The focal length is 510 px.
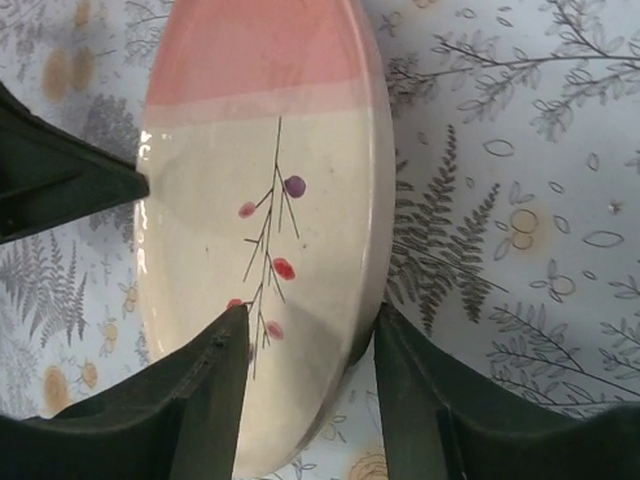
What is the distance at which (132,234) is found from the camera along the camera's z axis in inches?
12.35

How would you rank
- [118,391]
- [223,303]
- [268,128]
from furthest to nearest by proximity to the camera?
1. [223,303]
2. [268,128]
3. [118,391]

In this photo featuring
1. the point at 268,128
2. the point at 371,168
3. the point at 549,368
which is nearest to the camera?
the point at 371,168

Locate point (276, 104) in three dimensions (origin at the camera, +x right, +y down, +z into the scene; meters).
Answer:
(-0.016, -0.049, 0.183)

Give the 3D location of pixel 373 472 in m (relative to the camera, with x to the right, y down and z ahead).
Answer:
(0.022, 0.095, 0.206)

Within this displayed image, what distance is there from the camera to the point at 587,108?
6.26 inches

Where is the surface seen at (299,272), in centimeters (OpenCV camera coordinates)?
(-0.7, 1.1, 16.8)

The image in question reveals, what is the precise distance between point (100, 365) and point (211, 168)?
18.9 cm

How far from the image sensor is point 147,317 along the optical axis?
0.871 ft

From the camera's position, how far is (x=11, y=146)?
0.26 metres

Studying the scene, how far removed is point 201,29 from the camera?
0.771 ft

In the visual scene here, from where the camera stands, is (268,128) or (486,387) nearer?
(486,387)

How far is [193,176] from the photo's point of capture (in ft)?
0.80

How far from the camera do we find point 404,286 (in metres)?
0.20

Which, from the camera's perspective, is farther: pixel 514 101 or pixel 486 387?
pixel 514 101

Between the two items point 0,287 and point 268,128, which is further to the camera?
point 0,287

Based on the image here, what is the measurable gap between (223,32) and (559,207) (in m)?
0.15

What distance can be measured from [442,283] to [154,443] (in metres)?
0.14

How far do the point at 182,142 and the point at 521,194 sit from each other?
0.16 metres

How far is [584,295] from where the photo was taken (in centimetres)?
15.9

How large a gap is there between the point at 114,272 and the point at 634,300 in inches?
11.32

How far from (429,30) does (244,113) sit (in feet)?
0.26

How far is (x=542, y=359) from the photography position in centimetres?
16.7
